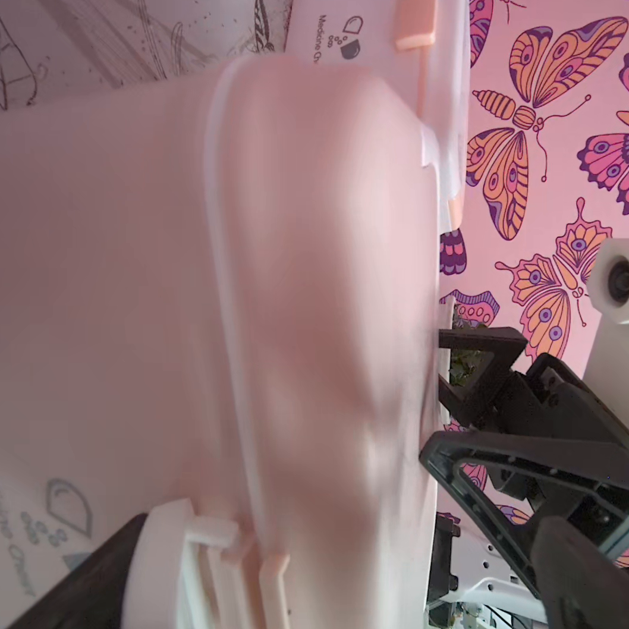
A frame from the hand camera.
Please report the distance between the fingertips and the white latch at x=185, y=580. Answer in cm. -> around 3.7 cm
